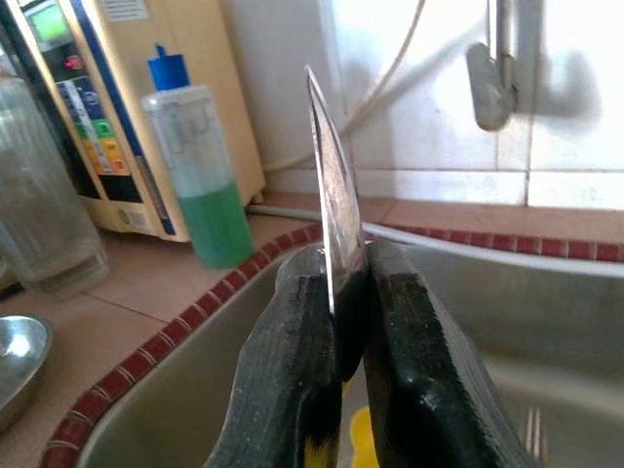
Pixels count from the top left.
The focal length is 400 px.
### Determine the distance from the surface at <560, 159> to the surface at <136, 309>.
Measured point to point, the surface at <560, 159> and the surface at <136, 309> are 403 millimetres apart.

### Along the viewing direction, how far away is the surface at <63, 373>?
The surface at <63, 373> has a depth from the camera of 292 millimetres.

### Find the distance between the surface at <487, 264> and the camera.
The photo places the surface at <487, 264> at a depth of 332 millimetres.

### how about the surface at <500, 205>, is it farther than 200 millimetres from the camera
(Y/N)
Y

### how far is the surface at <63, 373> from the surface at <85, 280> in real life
The vector from the surface at <85, 280> to the surface at <63, 373> has a length of 124 millimetres.

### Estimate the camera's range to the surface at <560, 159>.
The camera's distance to the surface at <560, 159> comes out to 348 millimetres.

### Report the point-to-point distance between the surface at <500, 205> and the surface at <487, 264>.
Straight-line distance, the surface at <500, 205> to the surface at <487, 264>: 88 millimetres.

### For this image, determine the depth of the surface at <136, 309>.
The distance from the camera to the surface at <136, 309> is 351 millimetres.

